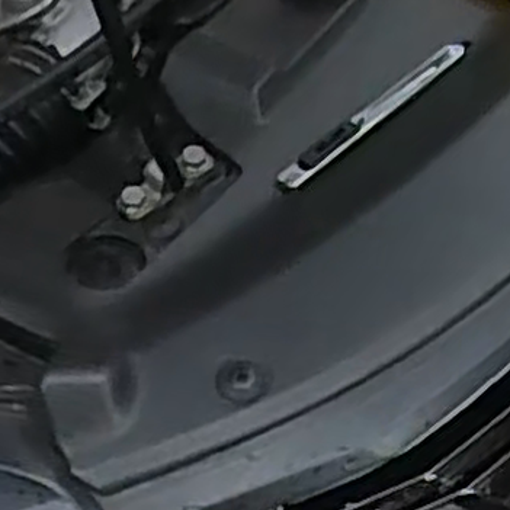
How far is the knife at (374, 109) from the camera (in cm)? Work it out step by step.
Edges: (278, 186), (466, 42)
Actual size parallel to the image plane ≈ 11.3 cm
Apparent size = √((466 − 278)² + (186 − 42)²) = 237 px
Focal length ≈ 1050 px
Distance from the camera = focal length × actual size ÷ apparent size = 1050 × 11.3 ÷ 237 = 50.1 cm
